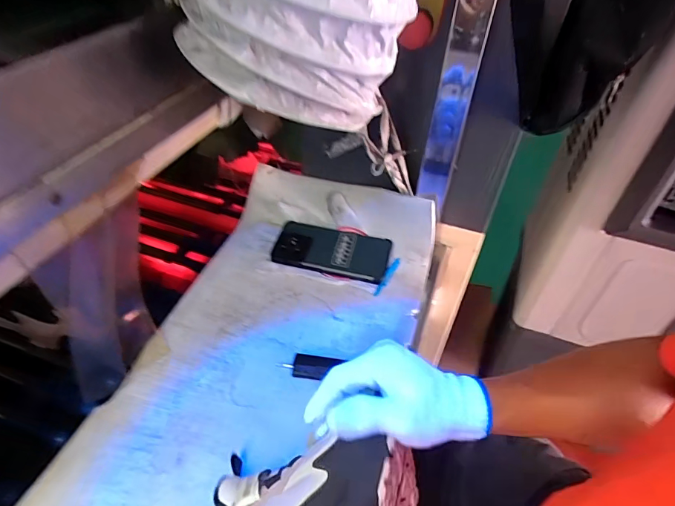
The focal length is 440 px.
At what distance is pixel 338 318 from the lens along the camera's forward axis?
22.44 inches

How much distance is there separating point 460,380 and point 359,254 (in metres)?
0.27

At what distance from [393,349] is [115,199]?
294mm

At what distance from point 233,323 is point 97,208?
0.719 feet

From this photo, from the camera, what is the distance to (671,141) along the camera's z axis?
573 millimetres

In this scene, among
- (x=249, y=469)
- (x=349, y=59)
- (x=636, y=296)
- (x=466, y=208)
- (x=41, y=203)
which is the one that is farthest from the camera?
(x=636, y=296)

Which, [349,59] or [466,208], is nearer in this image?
[349,59]

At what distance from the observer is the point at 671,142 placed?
22.57 inches

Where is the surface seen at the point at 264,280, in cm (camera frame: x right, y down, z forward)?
(-10.0, 3.7, 59.7)

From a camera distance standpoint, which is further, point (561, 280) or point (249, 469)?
point (561, 280)

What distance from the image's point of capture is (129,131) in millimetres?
402

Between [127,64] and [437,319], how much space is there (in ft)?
2.03

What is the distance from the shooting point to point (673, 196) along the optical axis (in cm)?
60.8

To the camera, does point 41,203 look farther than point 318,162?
No

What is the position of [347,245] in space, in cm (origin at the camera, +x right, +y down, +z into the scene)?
(1.5, -1.0, 63.5)

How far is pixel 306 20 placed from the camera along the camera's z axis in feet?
1.14

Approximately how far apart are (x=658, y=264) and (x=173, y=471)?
74.6 centimetres

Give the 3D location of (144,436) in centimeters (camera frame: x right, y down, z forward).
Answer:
(-19.4, 18.5, 43.9)

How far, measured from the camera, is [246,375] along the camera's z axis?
19.80 inches

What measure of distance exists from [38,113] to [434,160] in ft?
2.20

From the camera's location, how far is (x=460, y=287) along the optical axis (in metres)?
0.74

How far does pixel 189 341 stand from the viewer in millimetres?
524

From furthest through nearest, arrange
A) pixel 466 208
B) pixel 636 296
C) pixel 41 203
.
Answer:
pixel 636 296, pixel 466 208, pixel 41 203
